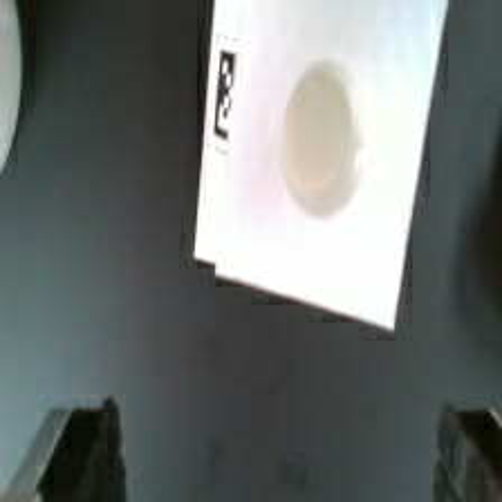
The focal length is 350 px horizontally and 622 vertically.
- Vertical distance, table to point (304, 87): 5.9 cm
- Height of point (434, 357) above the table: 0.0 cm
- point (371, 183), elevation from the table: 6.3 cm
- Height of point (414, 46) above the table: 6.3 cm
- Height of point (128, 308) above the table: 0.0 cm
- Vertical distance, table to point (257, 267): 6.4 cm
